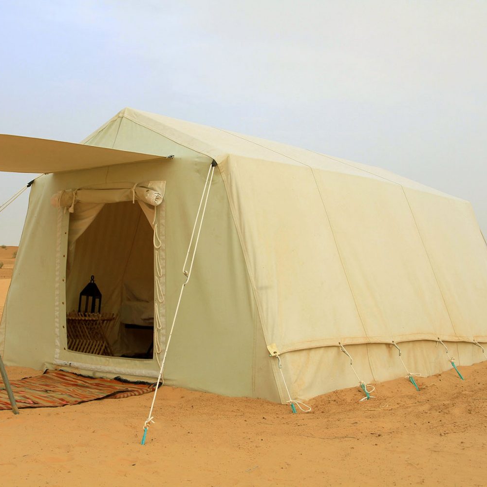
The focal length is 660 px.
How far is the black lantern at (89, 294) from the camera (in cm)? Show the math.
Opposite edges: (92, 275), (89, 314)
Real size ≈ 41.7 cm
Apparent size = √((92 - 89)² + (314 - 275)²) = 39 px
Depth = focal length · real size / apparent size = 660 · 41.7 / 39 = 705.7 cm
